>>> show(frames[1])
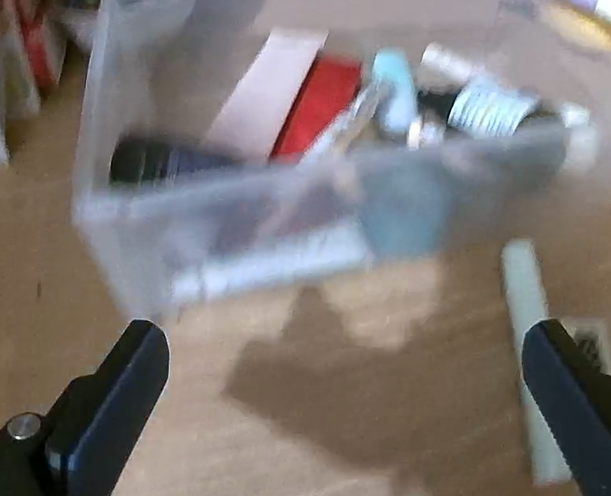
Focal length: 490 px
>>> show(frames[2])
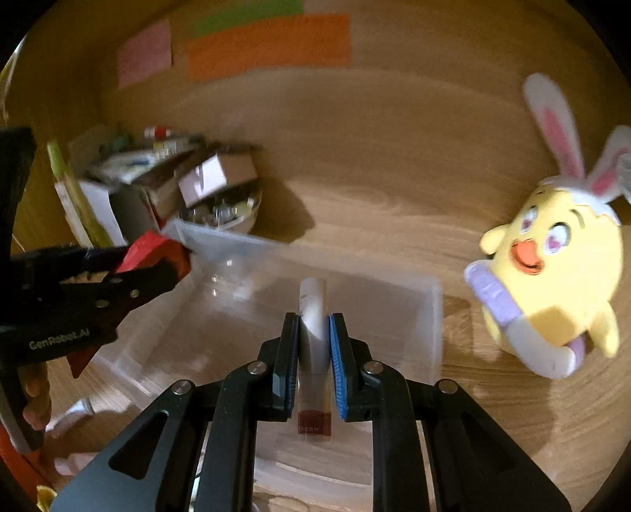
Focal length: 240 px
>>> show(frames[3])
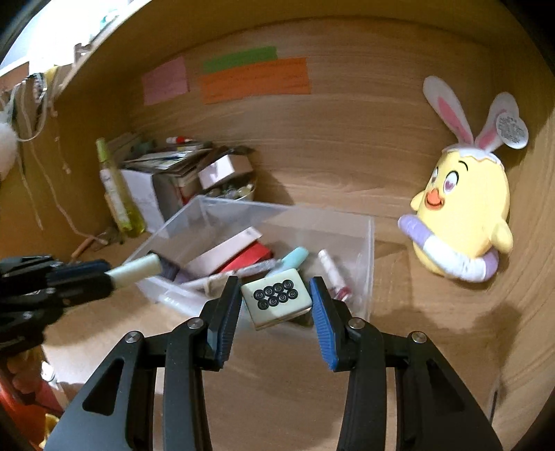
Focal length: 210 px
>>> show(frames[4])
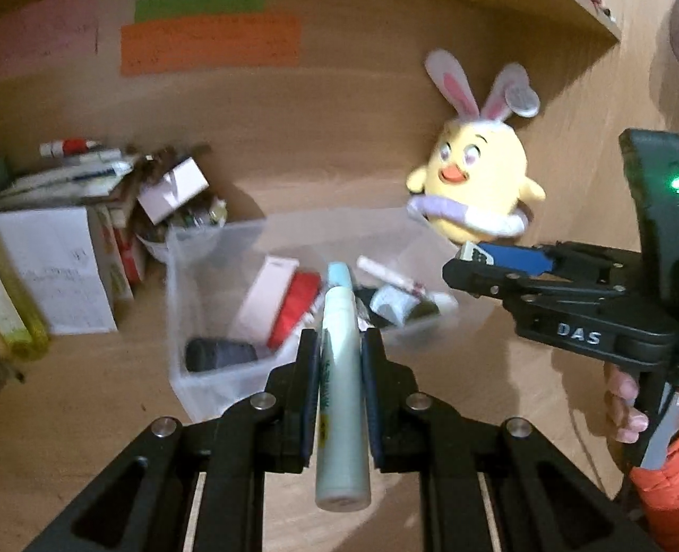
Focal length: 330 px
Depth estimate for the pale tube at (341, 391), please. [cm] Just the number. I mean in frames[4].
10.3

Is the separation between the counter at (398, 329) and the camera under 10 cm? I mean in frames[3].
no

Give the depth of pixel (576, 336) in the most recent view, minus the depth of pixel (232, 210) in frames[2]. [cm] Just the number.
-15.5

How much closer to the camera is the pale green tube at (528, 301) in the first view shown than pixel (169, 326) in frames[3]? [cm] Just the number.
3.7

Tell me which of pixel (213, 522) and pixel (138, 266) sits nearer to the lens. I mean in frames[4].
pixel (213, 522)

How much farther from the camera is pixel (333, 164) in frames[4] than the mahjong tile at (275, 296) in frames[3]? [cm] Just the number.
32.2

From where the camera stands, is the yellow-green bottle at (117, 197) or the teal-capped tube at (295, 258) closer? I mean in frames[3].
teal-capped tube

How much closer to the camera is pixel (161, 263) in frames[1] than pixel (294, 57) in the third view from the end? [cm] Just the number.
2.7

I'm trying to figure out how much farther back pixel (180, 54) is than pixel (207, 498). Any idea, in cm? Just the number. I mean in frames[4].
21.7

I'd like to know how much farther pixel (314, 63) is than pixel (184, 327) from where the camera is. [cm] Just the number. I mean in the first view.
5.9

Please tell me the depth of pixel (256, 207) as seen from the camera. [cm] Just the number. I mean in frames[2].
27.9

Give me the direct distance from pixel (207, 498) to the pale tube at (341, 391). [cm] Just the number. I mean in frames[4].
6.1

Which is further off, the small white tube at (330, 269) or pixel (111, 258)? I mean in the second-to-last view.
pixel (111, 258)

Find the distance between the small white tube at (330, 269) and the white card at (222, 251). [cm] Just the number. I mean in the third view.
14.3

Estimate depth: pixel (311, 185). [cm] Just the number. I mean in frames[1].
14.9

